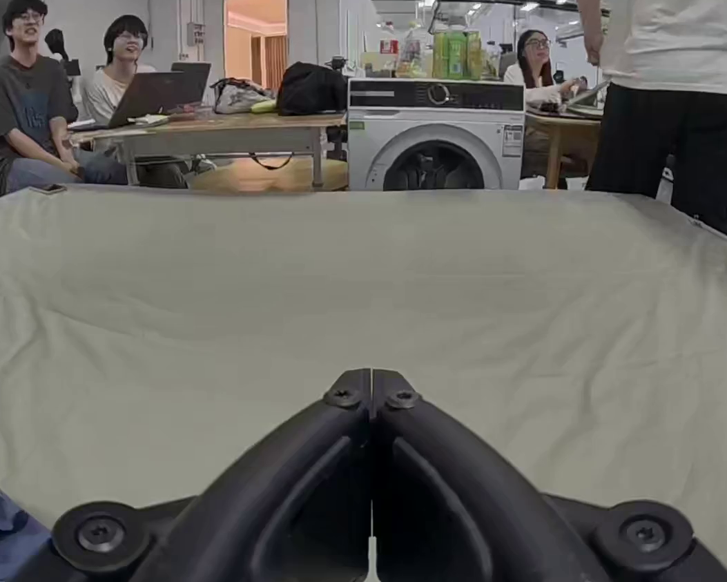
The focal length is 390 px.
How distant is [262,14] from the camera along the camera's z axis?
513.5 centimetres

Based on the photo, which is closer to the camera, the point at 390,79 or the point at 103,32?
the point at 390,79

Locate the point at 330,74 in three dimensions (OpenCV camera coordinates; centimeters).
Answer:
(-10.7, -66.4, 108.4)

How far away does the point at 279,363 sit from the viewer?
38.8cm

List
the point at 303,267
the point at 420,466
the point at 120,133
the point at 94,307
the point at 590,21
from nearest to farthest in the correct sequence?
the point at 420,466 < the point at 94,307 < the point at 303,267 < the point at 590,21 < the point at 120,133

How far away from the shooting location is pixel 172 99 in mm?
1226

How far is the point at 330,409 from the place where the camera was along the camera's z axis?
0.092 metres

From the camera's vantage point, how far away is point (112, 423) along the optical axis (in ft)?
0.974

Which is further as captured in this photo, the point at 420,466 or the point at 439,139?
the point at 439,139

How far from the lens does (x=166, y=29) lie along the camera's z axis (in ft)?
14.595

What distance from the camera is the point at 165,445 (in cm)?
28.9

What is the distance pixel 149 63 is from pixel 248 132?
17.516ft

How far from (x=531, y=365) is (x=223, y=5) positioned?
669.3 centimetres

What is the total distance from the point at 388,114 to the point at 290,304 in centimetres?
88.3

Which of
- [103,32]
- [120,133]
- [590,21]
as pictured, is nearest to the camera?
[590,21]

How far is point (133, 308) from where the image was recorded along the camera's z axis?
45.3 centimetres

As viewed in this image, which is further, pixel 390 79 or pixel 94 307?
pixel 390 79

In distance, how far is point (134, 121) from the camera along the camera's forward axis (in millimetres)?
1010

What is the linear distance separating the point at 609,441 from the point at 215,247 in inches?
24.00

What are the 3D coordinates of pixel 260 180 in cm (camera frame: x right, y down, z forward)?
(-42.4, -43.9, 152.1)

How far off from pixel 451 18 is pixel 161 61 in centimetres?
549.1

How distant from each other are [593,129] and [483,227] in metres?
0.726

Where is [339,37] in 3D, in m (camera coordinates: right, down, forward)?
(-0.389, -3.797, 5.068)
